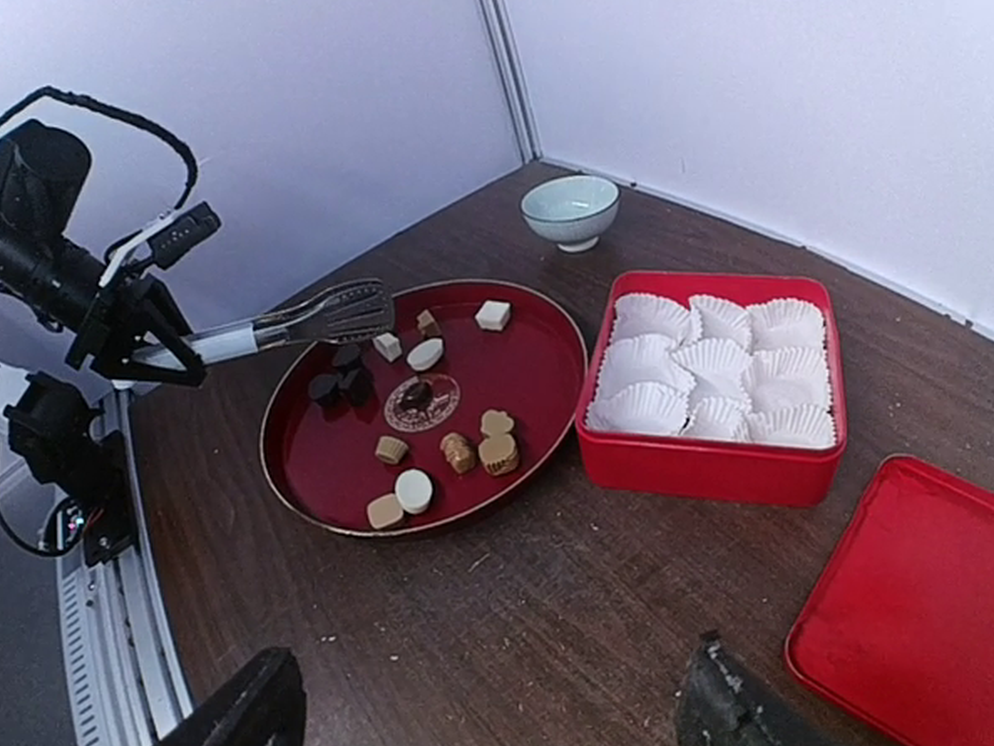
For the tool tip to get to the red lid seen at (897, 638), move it 25 cm right, 16 cm down and 11 cm forward.
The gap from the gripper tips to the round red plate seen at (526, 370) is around 42 cm.
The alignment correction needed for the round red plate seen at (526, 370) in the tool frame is 4 cm right and 11 cm down.
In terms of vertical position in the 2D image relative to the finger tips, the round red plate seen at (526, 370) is further up.
